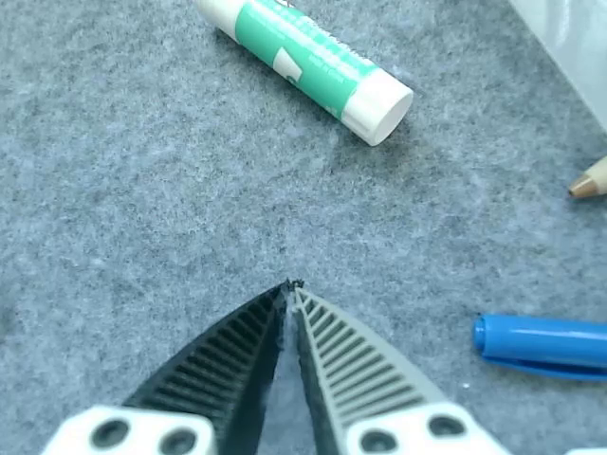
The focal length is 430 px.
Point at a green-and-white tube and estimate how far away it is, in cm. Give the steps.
Pixel: (361, 95)
Edge pixels: (285, 77), (322, 30)
Size in pixels = sqrt((322 - 285)^2 + (77 - 30)^2) = 60 px
Real size: about 1.8 cm
Distance = focal length * real size / size in pixels = 430 * 1.8 / 60 = 12.9 cm
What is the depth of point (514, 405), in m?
0.123
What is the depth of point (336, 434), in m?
0.078
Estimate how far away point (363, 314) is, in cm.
13.5
